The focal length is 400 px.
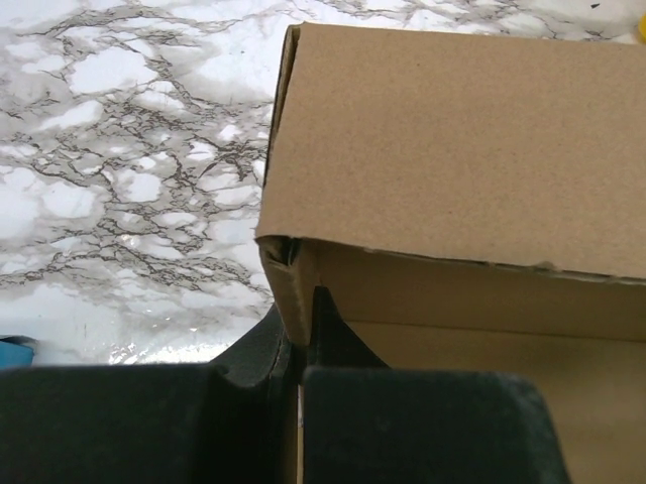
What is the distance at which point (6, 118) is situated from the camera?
0.852 ft

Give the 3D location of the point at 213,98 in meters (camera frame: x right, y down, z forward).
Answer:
(-0.081, -0.108, 0.285)

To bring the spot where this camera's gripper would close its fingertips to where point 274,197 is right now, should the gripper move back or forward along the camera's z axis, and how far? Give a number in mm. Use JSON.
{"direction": "back", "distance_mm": 71}

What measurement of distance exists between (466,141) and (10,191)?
0.278 meters

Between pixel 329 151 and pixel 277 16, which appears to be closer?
pixel 329 151

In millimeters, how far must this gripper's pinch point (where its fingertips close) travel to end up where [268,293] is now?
99

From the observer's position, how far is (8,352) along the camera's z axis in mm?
192

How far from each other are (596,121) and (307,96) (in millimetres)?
66

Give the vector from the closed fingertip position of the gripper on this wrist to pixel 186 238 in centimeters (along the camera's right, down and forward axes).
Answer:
(-8.1, -2.4, 9.9)

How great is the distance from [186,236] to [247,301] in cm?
5.8

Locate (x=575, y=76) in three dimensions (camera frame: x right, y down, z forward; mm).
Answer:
(61, -42, 95)

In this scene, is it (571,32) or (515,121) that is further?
(571,32)

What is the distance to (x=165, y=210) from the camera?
252mm

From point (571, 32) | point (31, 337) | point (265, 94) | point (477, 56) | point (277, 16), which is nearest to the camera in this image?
point (477, 56)

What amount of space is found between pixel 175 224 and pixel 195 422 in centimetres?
23.3

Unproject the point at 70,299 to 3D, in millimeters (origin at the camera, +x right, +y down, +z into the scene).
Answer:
(-148, 31, 227)

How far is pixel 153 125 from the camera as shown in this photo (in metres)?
0.271

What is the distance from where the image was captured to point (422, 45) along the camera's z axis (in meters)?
0.099

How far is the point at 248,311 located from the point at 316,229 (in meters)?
0.174

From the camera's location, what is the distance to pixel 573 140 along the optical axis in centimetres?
8.7

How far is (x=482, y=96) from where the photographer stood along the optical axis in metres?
0.092

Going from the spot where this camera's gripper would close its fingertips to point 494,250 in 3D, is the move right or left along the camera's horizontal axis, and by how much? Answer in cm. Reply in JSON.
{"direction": "right", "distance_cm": 3.8}

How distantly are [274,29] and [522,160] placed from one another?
28.8 cm

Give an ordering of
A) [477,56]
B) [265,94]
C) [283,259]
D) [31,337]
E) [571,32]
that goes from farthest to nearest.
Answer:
[571,32]
[265,94]
[31,337]
[477,56]
[283,259]

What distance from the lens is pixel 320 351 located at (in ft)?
0.281

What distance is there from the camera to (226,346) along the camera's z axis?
23.0 centimetres
